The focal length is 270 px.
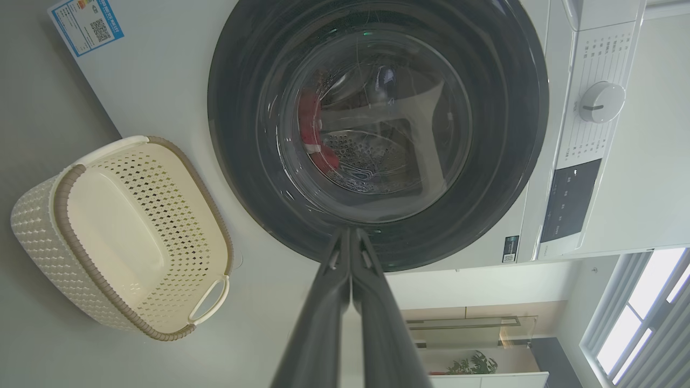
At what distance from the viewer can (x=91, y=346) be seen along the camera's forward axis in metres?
0.385

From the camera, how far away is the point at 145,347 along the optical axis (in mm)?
475

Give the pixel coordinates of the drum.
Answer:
[372,153]

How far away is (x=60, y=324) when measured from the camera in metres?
0.351

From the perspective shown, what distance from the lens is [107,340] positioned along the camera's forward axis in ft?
1.348
